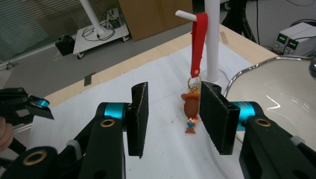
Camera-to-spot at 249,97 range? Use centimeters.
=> 23.4
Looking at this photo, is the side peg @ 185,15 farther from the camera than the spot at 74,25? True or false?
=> False.
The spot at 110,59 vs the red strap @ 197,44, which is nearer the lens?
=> red strap @ 197,44
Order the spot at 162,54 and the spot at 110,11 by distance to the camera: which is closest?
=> spot at 162,54
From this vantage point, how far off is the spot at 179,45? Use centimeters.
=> 48.1
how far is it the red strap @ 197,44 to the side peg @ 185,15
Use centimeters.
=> 5.7
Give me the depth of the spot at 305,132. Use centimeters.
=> 20.7
